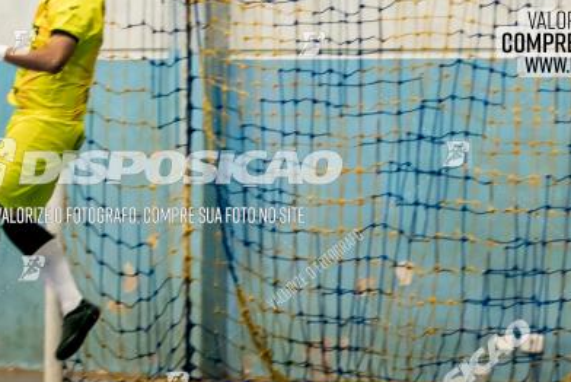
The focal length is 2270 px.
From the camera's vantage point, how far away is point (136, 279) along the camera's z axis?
1491 centimetres

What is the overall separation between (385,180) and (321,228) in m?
0.52

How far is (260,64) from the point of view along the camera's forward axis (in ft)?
48.8

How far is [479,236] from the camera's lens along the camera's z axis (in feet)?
46.7

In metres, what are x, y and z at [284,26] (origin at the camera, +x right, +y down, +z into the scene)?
(0.00, -1.07, 14.82)

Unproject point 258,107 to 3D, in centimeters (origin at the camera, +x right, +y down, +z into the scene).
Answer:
(-18, -55, 1481)

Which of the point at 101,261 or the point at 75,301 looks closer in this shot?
the point at 75,301

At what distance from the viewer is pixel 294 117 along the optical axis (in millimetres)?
14703

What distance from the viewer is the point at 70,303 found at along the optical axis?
10.9 meters

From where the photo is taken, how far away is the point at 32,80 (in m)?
10.8

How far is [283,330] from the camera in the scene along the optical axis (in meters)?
14.7

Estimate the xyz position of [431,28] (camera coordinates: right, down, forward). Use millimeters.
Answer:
(923, -1025, 14412)

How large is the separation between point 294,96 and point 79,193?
155 centimetres

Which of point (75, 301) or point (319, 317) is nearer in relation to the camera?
point (75, 301)

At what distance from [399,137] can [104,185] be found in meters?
2.00

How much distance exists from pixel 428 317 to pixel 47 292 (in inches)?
94.3

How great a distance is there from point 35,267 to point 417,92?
117 inches

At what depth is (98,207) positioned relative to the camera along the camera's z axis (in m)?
14.9

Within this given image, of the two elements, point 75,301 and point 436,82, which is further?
point 436,82

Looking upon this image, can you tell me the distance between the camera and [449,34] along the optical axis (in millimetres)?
14284

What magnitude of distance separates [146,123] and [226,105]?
22.2 inches
